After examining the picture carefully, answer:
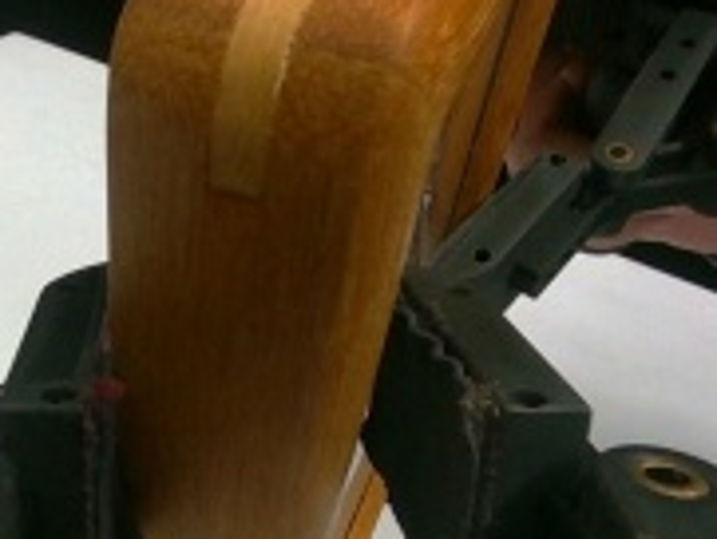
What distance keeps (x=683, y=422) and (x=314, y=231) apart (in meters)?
0.39

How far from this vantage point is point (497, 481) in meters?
0.07

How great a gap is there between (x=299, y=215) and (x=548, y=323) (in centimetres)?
39.8

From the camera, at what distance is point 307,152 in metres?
0.06

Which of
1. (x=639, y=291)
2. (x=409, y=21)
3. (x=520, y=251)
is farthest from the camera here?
(x=639, y=291)

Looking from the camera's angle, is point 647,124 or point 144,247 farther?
point 647,124

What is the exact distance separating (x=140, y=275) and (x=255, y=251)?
0.037 feet

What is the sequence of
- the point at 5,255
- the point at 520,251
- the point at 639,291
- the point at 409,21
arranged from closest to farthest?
the point at 409,21
the point at 520,251
the point at 5,255
the point at 639,291

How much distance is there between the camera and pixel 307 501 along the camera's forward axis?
77 mm

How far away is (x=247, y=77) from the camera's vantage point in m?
0.06

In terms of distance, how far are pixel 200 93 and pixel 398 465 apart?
0.04 m

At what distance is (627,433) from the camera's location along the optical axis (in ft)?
1.30

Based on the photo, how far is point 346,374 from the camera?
0.07 m

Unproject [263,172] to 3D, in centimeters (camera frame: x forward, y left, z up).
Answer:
(6.3, 0.7, 0.7)

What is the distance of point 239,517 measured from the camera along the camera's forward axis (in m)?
0.08

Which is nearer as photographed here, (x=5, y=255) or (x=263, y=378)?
(x=263, y=378)

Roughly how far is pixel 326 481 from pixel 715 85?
15.5 centimetres

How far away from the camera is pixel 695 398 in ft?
1.42

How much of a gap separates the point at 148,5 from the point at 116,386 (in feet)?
0.11

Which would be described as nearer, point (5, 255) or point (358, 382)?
point (358, 382)

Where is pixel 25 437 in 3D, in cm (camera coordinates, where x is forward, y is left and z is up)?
(6.8, 2.8, -1.4)

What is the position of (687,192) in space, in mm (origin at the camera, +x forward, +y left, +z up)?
(193, -65, 15)

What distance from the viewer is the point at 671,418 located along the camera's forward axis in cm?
41.4
